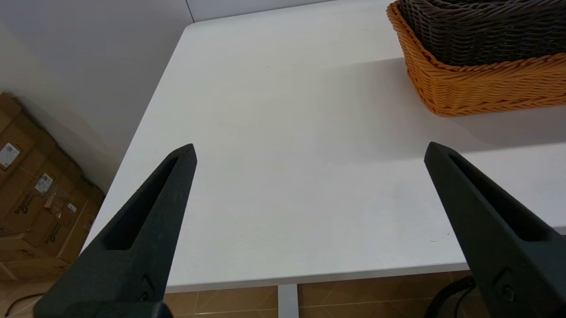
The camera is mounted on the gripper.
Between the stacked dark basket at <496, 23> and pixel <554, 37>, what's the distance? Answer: 6.9 cm
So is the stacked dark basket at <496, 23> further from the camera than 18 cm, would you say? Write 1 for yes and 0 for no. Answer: 1
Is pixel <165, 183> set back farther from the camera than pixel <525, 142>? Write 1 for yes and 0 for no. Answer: 0
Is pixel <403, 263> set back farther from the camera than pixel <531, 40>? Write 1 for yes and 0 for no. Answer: 0
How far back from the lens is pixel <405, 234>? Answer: 28.4 cm
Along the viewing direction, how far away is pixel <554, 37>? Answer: 31.5 cm
